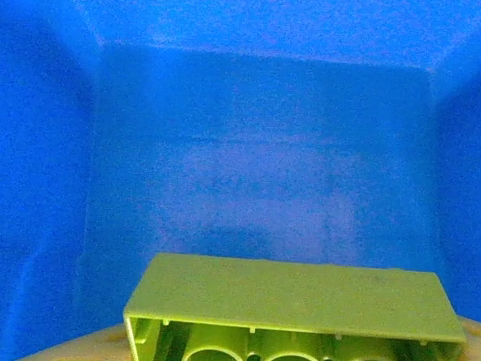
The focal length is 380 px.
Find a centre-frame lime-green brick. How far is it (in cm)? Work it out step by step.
Position in the image: (241, 342)
Endpoints: (128, 335), (458, 355)
Span in pixels = sqrt((458 - 128)^2 + (355 - 335)^2) = 331 px
True span: about 6.4 cm
Distance = focal length * true span / span in pixels = 380 * 6.4 / 331 = 7.3 cm
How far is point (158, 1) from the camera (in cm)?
11.4
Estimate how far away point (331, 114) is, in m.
0.14
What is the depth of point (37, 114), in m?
0.10
